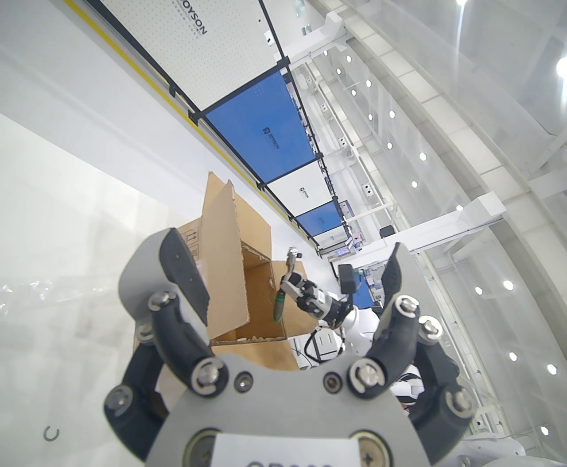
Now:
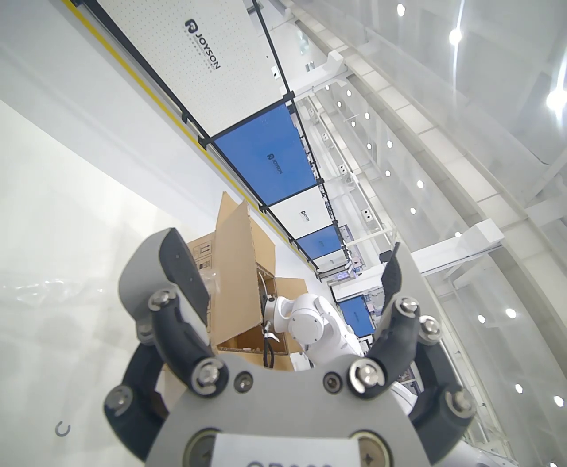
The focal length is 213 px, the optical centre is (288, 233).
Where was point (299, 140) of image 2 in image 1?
[297, 112]
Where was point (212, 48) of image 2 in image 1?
[197, 11]
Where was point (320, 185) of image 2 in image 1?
[320, 159]
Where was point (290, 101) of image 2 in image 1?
[286, 69]
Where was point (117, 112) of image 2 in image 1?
[98, 88]
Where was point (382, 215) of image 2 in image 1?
[383, 189]
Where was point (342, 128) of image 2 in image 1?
[342, 97]
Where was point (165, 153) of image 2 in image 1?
[153, 130]
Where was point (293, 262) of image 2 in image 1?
[293, 240]
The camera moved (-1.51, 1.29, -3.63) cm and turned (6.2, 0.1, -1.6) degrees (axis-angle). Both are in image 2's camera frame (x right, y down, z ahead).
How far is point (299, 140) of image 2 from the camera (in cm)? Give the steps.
Match in image 1: (297, 112)
Lens distortion: small
Corrected for the turn = (297, 112) rotated by (-6.2, -0.1, 1.6) degrees = (299, 141)
Disparity in y = 141 - 140 = 1 px, too small to triangulate
Depth by eye ≈ 268.8 cm
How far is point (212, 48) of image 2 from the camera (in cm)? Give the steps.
Match in image 1: (197, 11)
Lens distortion: too large to triangulate
Depth by eye ≈ 172.0 cm
